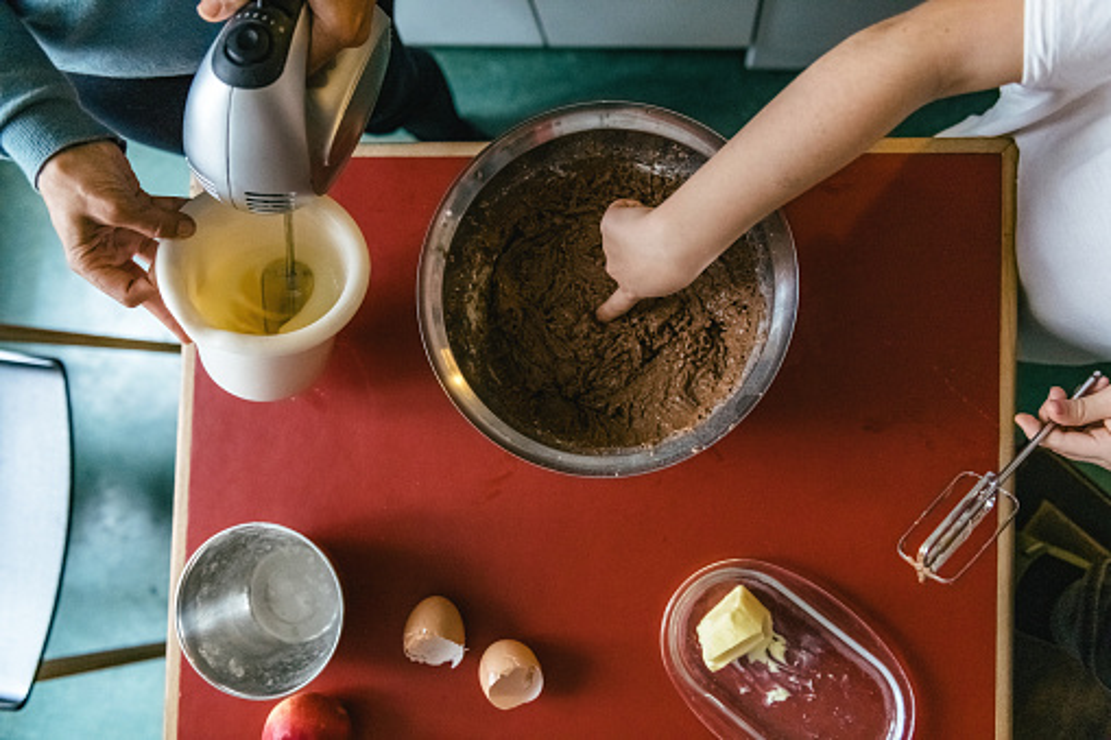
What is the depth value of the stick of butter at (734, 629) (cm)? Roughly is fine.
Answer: 86 centimetres.
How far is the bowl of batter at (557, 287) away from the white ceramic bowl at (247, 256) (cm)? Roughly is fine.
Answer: 23 centimetres.
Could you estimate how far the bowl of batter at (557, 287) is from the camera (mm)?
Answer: 868 millimetres.
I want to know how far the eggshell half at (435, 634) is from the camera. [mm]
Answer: 855 millimetres.
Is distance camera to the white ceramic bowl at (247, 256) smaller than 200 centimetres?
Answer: Yes.
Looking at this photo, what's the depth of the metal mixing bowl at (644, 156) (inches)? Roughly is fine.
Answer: 34 inches.
